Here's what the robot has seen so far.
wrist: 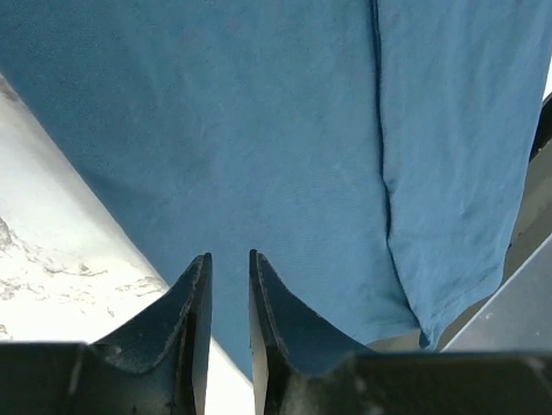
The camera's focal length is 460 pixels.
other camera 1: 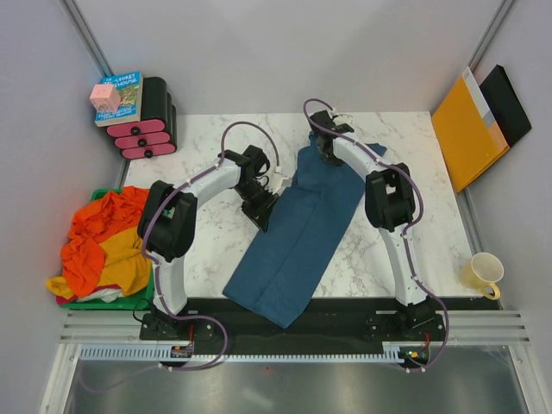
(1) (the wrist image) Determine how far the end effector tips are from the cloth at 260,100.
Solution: About 6.2 cm straight-line.
